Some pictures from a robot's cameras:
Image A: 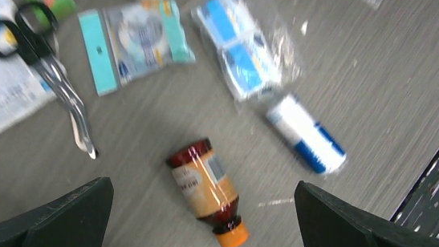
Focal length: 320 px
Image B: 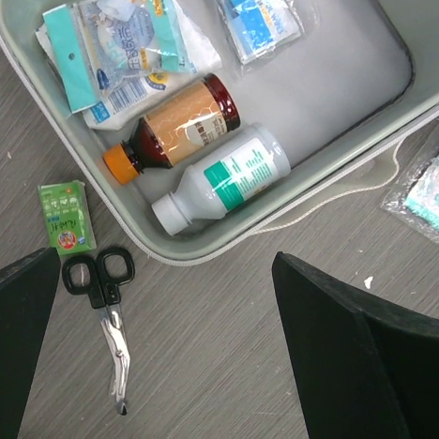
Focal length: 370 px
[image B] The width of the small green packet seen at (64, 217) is 35 millimeters.
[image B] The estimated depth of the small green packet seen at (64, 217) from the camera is 295 millimeters.
